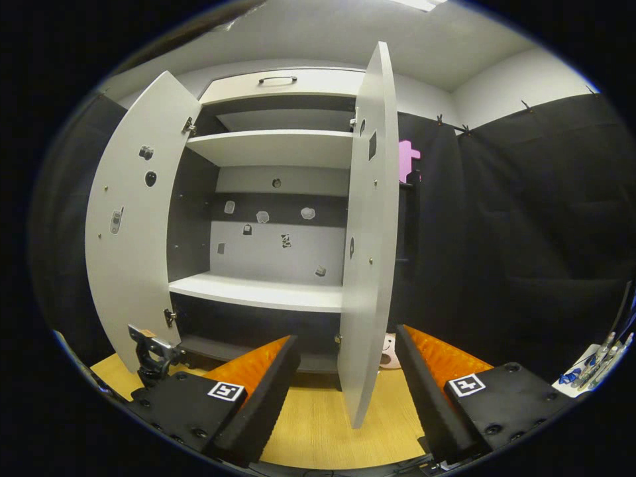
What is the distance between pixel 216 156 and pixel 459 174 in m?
1.227

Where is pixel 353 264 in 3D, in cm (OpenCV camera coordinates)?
(6.4, 5.4, 37.6)

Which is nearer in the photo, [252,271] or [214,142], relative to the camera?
[214,142]

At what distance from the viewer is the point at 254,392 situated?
70mm

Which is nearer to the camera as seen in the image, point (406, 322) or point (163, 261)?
point (163, 261)

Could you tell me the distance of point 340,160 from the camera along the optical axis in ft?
2.242

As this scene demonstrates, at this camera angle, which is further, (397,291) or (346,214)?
(397,291)

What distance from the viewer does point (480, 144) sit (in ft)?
2.865

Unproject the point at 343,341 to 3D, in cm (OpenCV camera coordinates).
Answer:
(5.1, 25.7, 41.4)

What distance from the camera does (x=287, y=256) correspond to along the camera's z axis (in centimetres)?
79.7

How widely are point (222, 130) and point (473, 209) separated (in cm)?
132.4

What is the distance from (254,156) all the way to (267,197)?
0.192m

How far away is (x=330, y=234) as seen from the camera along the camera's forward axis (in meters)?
0.794

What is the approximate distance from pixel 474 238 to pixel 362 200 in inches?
39.19

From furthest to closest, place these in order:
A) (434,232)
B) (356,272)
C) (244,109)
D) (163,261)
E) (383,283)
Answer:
1. (434,232)
2. (244,109)
3. (163,261)
4. (356,272)
5. (383,283)

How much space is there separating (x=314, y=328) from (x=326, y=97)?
886 mm

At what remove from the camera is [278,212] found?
793 mm

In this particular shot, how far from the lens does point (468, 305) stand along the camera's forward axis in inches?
36.23

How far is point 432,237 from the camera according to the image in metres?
0.975

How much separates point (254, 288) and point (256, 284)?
2.25 inches

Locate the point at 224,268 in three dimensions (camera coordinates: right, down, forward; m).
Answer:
(-0.379, 0.133, 0.786)

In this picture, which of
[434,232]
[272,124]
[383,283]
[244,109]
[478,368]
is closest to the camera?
[478,368]

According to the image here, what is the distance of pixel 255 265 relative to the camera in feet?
2.607
